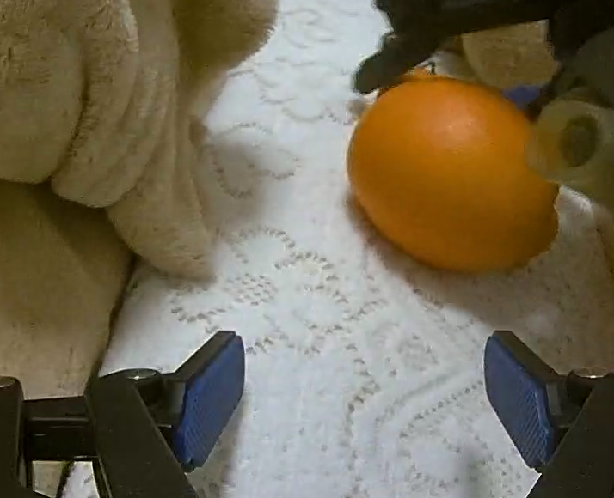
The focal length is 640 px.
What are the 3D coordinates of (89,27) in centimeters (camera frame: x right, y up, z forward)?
(-4.8, 4.7, 12.8)

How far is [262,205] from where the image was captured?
0.239 m

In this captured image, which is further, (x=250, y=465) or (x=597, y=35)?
(x=597, y=35)

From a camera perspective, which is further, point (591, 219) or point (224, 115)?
point (591, 219)

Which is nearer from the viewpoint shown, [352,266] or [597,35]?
[597,35]

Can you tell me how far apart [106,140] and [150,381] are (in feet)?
0.230

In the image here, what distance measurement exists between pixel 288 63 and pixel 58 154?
0.201m

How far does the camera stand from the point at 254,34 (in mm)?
190

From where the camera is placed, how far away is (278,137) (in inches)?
10.80

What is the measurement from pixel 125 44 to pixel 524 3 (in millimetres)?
140

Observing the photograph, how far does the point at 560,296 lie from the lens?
0.261 meters

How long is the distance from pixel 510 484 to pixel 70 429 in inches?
5.52

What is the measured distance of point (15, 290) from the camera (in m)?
0.158

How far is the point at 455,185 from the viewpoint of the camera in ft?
0.684

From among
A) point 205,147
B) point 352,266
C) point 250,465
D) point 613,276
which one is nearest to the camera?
point 250,465

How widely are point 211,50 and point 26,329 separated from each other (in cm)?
9.8

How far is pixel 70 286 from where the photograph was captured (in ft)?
0.569

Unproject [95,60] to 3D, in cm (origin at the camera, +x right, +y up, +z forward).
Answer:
(-4.8, 4.1, 13.4)

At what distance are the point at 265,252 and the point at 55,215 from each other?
0.242 ft

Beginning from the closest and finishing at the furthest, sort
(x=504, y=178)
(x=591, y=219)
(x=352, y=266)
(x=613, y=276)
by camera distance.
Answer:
(x=504, y=178) < (x=352, y=266) < (x=613, y=276) < (x=591, y=219)

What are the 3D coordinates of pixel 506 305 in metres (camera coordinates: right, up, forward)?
(0.078, -0.023, 0.245)

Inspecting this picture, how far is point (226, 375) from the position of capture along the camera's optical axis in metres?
0.134

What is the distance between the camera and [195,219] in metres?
0.202
